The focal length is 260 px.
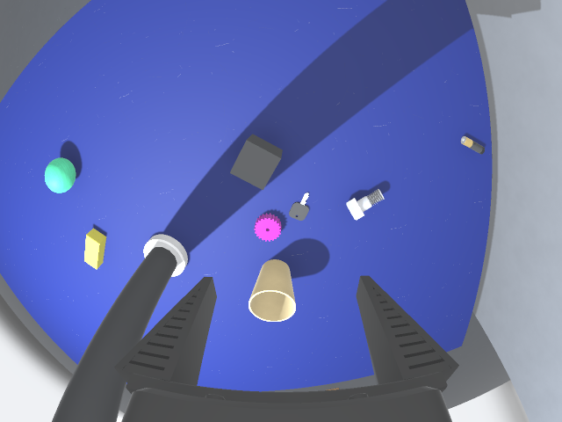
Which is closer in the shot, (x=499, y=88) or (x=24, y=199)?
(x=499, y=88)

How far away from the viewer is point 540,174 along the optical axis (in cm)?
31.2

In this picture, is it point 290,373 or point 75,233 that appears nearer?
point 75,233

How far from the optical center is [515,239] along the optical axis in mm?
430

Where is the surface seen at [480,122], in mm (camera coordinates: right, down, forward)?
(340, -150, 330)

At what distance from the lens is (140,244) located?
468 mm

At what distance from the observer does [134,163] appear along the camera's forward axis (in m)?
0.393

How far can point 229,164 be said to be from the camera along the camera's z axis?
39.0 centimetres

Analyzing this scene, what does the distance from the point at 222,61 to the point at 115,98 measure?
196 mm

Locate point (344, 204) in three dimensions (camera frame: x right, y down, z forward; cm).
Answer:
(10.3, -1.1, 41.0)

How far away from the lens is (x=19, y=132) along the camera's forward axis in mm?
361

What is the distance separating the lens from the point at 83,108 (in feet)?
1.140

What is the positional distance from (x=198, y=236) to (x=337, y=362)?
508mm

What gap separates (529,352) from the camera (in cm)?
35.6

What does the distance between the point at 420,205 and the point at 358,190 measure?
12.0 centimetres

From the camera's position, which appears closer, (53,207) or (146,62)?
(146,62)

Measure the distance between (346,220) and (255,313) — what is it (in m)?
0.217

